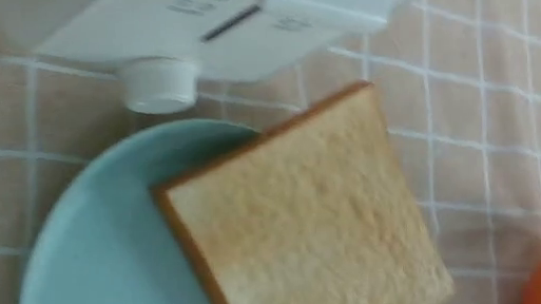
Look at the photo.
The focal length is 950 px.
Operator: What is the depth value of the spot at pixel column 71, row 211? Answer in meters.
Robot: 0.379 m
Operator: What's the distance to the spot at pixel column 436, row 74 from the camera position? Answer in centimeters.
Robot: 56.6 cm
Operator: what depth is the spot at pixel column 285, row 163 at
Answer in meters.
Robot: 0.421 m
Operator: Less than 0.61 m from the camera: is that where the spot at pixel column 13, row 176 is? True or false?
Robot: true
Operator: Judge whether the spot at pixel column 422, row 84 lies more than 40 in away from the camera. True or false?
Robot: false
